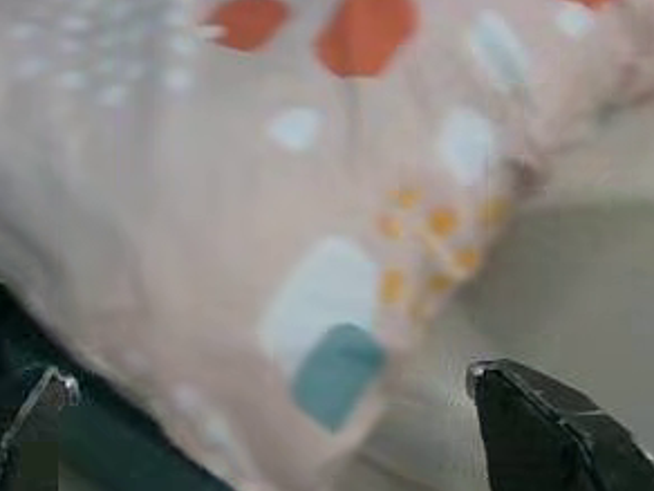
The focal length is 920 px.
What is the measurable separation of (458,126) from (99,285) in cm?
19.9

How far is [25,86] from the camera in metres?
0.477

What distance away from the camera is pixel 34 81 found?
18.79 inches

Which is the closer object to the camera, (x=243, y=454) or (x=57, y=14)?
(x=243, y=454)

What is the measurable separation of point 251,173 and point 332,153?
0.042m

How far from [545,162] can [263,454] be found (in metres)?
0.223

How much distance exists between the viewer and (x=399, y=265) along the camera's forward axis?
0.451 meters

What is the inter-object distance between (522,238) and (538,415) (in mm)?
453

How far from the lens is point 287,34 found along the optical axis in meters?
0.488

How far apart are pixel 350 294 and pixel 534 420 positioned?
337 mm

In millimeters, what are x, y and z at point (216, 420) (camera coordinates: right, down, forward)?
(-54, 84, 434)

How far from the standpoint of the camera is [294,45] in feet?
1.585

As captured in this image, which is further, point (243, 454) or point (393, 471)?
point (393, 471)

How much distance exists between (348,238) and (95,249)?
0.125m

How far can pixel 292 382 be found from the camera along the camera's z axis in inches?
16.77

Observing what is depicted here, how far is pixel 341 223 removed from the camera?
1.449 feet

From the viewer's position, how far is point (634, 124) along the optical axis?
622 millimetres

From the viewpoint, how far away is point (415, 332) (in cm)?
46.1

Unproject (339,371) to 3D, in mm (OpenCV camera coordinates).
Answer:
(5, 59, 433)

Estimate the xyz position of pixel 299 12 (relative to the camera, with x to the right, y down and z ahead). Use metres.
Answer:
(-0.016, -0.124, 0.499)
